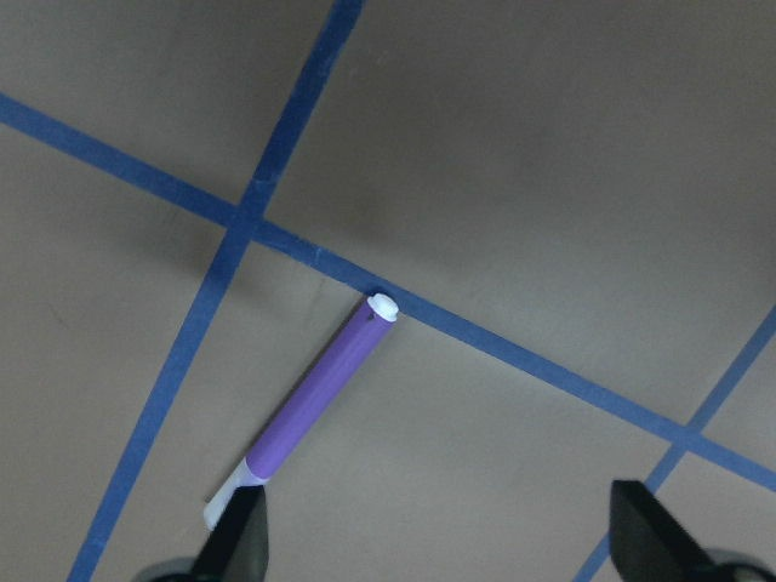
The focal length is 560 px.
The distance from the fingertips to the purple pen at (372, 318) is 0.088 m.
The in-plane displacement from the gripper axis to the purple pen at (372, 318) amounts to 0.021 m left and 0.039 m up.
